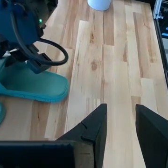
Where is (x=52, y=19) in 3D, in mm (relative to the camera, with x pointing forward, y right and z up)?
(570, -110, 231)

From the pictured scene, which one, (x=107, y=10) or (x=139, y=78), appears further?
(x=107, y=10)

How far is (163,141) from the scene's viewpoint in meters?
0.059

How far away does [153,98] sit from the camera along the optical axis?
45.4cm

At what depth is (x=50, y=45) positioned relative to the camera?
20.18 inches

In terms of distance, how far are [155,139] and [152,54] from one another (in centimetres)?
54.4

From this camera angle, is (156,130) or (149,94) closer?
(156,130)

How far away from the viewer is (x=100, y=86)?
46.0cm

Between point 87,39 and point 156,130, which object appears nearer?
point 156,130

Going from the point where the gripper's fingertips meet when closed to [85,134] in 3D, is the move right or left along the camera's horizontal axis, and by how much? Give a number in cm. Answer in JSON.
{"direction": "left", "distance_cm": 2.8}

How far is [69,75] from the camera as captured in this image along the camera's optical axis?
1.542 feet

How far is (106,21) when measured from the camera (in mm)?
596

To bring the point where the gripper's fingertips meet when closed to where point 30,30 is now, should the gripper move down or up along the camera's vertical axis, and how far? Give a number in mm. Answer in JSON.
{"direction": "up", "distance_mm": 107}

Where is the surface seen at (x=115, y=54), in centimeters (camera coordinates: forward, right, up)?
(52.4, 11.1, 10.5)

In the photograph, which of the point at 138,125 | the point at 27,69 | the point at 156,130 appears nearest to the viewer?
the point at 156,130

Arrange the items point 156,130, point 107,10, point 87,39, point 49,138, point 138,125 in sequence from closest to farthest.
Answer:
point 156,130 → point 138,125 → point 49,138 → point 87,39 → point 107,10

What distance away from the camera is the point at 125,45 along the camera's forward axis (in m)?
0.547

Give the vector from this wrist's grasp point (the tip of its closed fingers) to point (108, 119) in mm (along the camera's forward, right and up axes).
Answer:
(311, 40, -78)

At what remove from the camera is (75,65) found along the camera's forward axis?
0.488 meters

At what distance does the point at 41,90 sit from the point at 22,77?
6.5cm

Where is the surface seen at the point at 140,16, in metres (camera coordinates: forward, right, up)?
(0.635, 0.247, 0.296)

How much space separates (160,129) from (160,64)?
0.528 metres

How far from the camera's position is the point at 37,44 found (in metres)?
0.513

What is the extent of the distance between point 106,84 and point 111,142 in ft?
0.554

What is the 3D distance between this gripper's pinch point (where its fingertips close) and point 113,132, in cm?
32.0

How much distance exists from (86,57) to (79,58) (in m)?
0.023

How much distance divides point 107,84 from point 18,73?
0.826 ft
